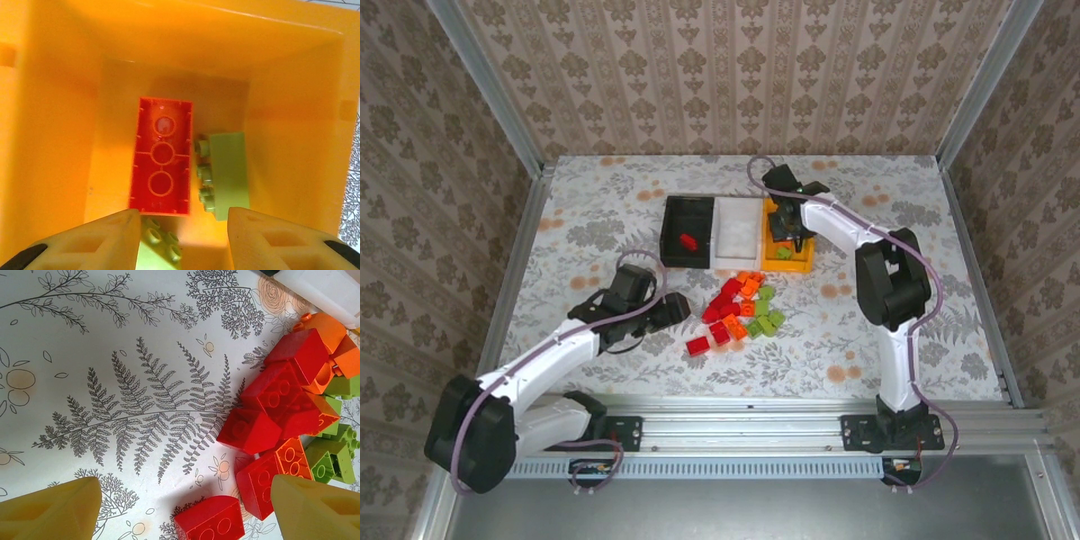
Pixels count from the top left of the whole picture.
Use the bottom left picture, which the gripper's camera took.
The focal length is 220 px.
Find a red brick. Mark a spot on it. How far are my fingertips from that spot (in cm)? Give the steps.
Where the fingertips would meet: at (185, 485), depth ≈ 9.4 cm
Red brick: at (209, 520), depth ≈ 15.2 cm
Forward = object depth − fingertip depth = 15.2 − 9.4 = 5.8 cm
Right of the fingertips ≈ 1.8 cm
Down from the fingertips ≈ 4.6 cm
Distance = √(forward² + right² + down²) = √(5.8² + 1.8² + 4.6²) = 7.6 cm
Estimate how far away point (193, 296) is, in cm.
16.3
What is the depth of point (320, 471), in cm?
21.9
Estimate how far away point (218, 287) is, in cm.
17.2
